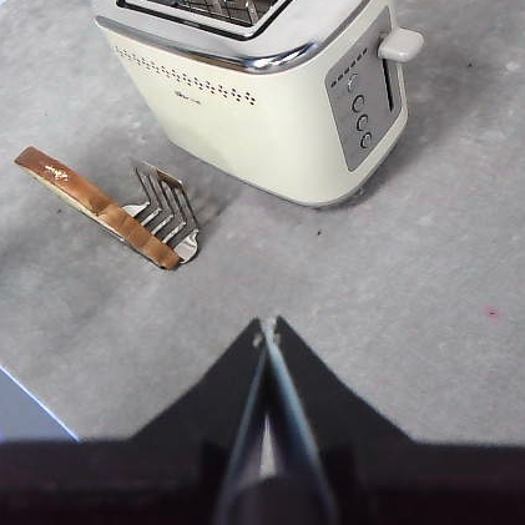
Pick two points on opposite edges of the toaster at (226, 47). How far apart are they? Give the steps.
True size: about 26.6 cm
Edge pixels: (95, 19), (404, 86)
Size in the image = sqrt((404 - 95)^2 + (86 - 19)^2) = 316 px
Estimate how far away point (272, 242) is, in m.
0.508
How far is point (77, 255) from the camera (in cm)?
56.9
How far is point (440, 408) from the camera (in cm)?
38.7
